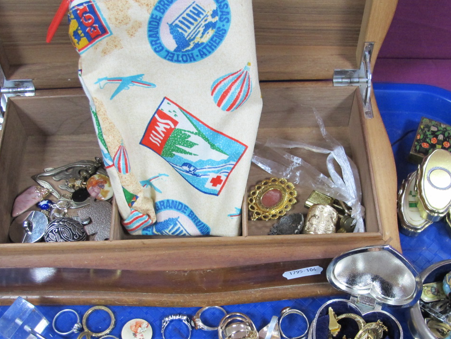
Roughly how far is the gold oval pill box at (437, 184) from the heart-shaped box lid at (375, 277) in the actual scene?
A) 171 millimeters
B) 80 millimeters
B) 80 millimeters

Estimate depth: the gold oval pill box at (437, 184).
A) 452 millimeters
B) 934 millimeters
A) 452 millimeters

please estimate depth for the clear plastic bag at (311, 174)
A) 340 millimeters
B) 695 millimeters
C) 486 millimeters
C) 486 millimeters

